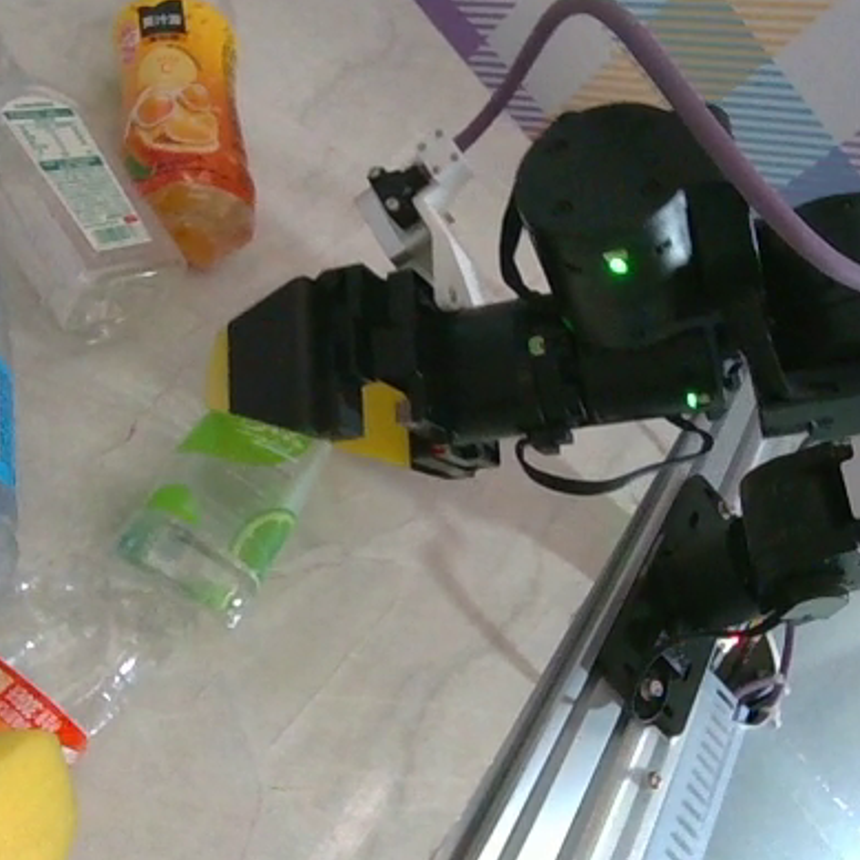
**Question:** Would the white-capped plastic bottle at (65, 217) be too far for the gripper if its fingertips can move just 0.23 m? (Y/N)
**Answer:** Y.

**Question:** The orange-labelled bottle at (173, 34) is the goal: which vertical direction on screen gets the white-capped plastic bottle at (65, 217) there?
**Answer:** Up.

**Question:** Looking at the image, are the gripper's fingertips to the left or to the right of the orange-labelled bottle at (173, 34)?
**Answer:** Right.

